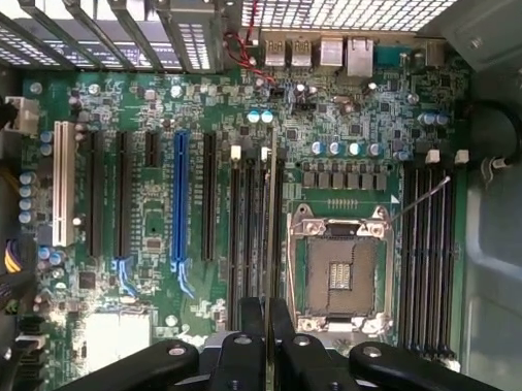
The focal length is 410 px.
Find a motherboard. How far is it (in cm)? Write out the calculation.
Location: (184, 196)
Edge pixels: (22, 232), (463, 198)
Size in the image = √((463 − 22)² + (232 − 198)²) = 442 px
Actual size ≈ 32.0 cm
Depth = focal length × actual size ÷ size in the image = 410 × 32.0 ÷ 442 = 29.7 cm
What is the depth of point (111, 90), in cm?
29.1
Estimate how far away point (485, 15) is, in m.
0.20
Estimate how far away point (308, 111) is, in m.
0.29
